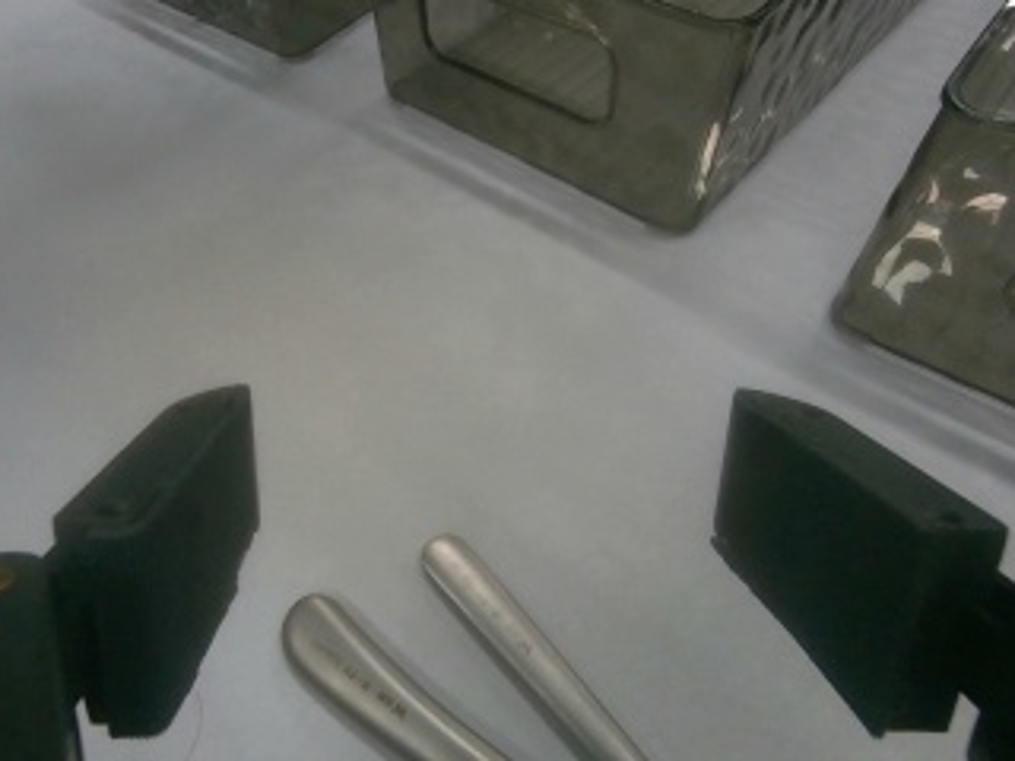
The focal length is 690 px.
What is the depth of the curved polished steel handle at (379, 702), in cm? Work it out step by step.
True span ≈ 1.4 cm
Endpoints: (362, 721), (405, 674)
Apparent span = √((405 − 362)² + (721 − 674)²) = 64 px
Depth = focal length × true span / apparent span = 690 × 1.4 / 64 = 15.1 cm
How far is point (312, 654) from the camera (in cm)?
16.7
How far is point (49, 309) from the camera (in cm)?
24.9
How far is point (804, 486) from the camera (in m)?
0.08
